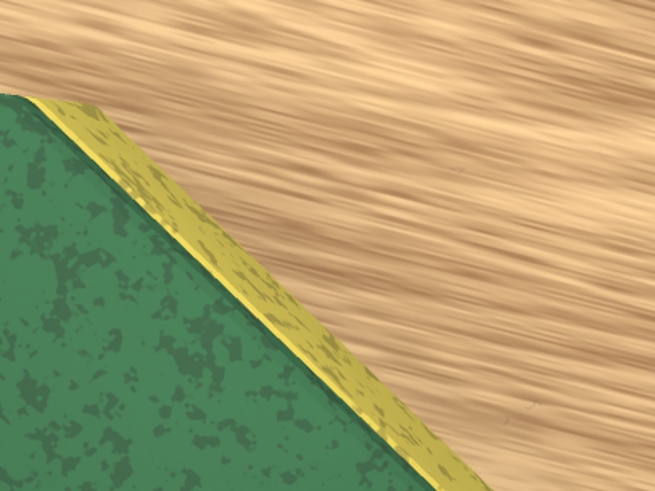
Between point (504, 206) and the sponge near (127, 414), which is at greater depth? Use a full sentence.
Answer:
Out of point (504, 206) and the sponge near (127, 414), the one further from the camera is point (504, 206).
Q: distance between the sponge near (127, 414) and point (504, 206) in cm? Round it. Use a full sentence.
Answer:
The sponge near (127, 414) and point (504, 206) are 6 centimetres apart.
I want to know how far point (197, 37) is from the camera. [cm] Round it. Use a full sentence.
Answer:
The camera's distance to point (197, 37) comes out to 13 centimetres.
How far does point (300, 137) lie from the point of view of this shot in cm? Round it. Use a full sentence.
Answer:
From where the picture was taken, point (300, 137) is about 13 centimetres away.
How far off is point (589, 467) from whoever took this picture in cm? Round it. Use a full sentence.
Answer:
From where the picture was taken, point (589, 467) is about 14 centimetres away.
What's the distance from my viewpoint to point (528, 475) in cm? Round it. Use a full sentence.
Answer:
The range from the camera to point (528, 475) is 14 centimetres.
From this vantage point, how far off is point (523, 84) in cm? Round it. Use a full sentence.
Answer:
From the lens, point (523, 84) is about 13 centimetres away.
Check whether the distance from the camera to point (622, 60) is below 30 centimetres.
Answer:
Yes.
